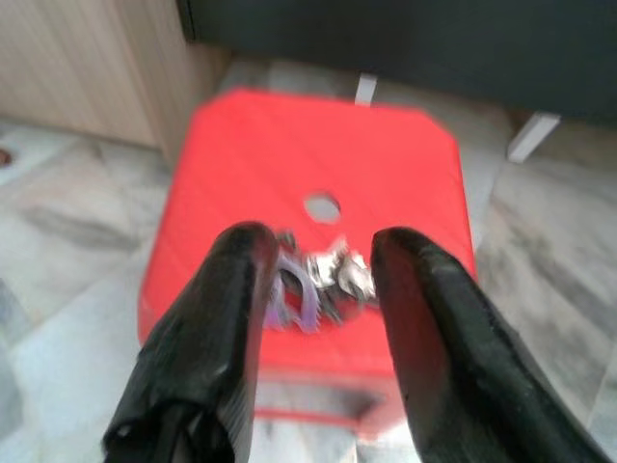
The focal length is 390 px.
- Give me the range from the camera to the red stool at (405, 174).
- about 14.2 inches
- Which one is deeper in the image, point (138, 367) or point (348, 328)?
- point (348, 328)
- What is the depth value of point (94, 205)?
- about 32.9 inches
- Order point (483, 267) and point (26, 54) by distance to the camera: which is closest?
- point (26, 54)
- Give an estimate of the distance between point (138, 367) and the red stool at (405, 174).
- about 13.0 inches
- Between point (597, 350) and point (462, 277), which is at greater depth?
- point (597, 350)
- Calculate the distance from point (462, 277) to point (348, 328).
- about 8.9 inches
- How far do you reckon point (94, 205) is from point (26, 54)?
- about 12.1 inches
